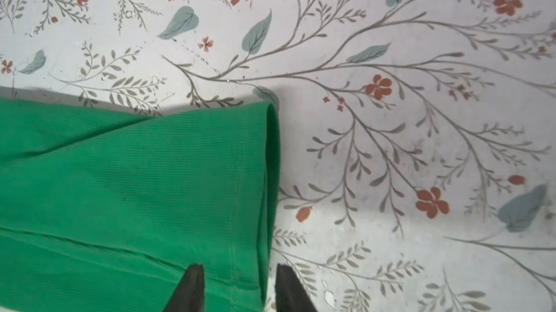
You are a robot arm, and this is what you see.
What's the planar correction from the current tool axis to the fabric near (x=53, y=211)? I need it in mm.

Left: 132mm and down: 41mm

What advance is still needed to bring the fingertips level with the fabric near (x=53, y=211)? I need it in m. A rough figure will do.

0.08m

